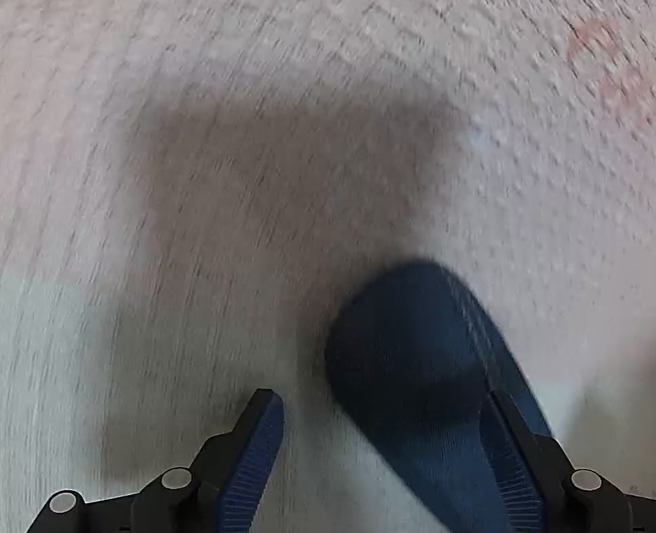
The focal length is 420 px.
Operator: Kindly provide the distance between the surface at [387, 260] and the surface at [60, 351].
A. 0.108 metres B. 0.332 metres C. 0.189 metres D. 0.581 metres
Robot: A.
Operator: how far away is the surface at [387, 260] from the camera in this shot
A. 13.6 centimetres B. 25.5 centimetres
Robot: A.
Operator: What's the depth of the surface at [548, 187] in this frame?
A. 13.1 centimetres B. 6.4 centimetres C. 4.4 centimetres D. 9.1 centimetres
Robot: A.
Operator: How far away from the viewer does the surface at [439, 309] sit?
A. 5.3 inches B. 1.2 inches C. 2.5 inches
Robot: A.
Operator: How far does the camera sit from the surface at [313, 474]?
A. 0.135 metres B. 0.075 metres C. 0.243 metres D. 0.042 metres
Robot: A.
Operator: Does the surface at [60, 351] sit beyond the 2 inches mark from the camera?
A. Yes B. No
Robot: A.
